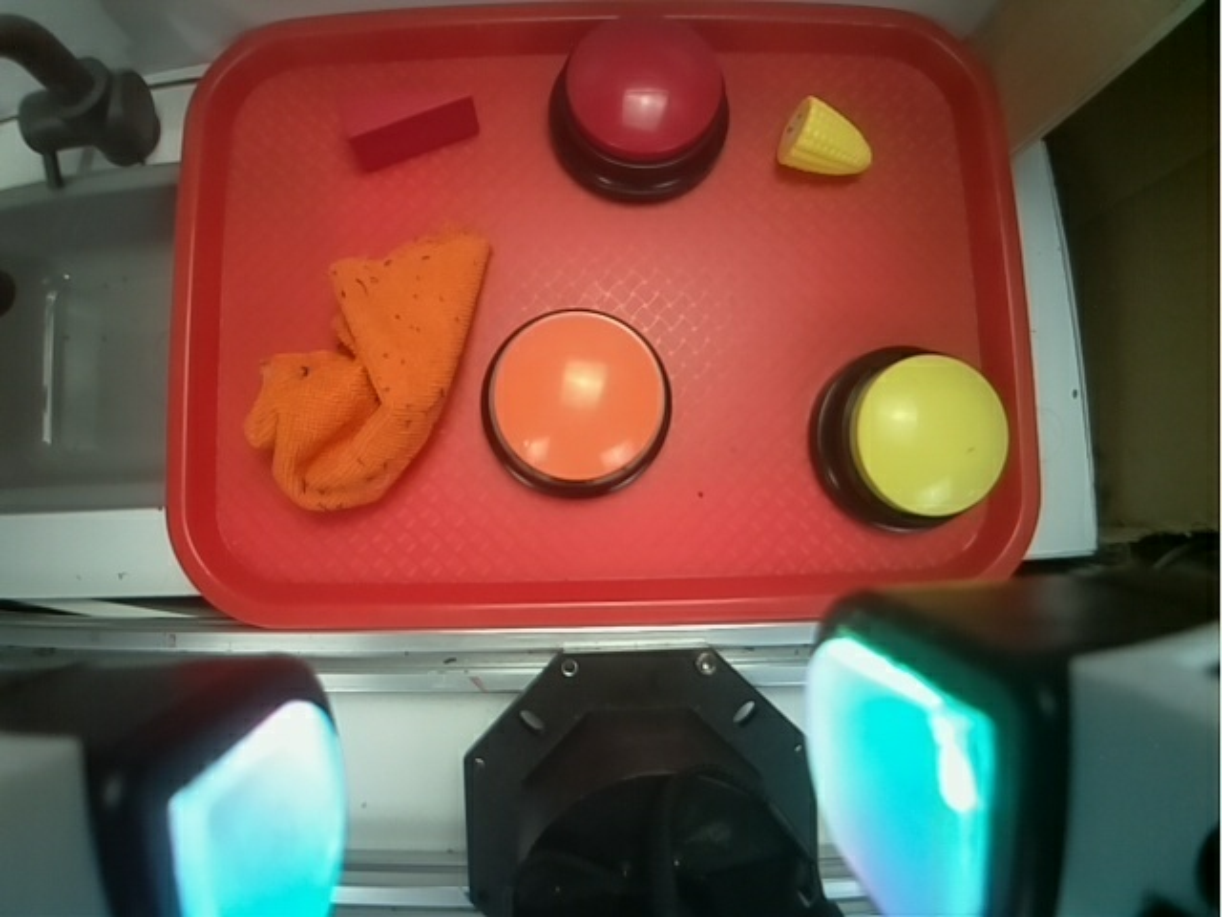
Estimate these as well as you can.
Prompt: Suppose someone exchanges the positions of the red button seen at column 642, row 83 and the red block seen at column 411, row 132; where would the red block seen at column 411, row 132 sit relative to the red button seen at column 642, row 83 in the photo, left or right?
Response: Right.

Prompt: Would the corn toy have to move leftward in the picture to reach its centre?
Response: Yes.

Prompt: When the wrist drifts left in the image from above the corn toy, is it going away from or toward the orange button seen at column 577, row 396?
Response: Toward.

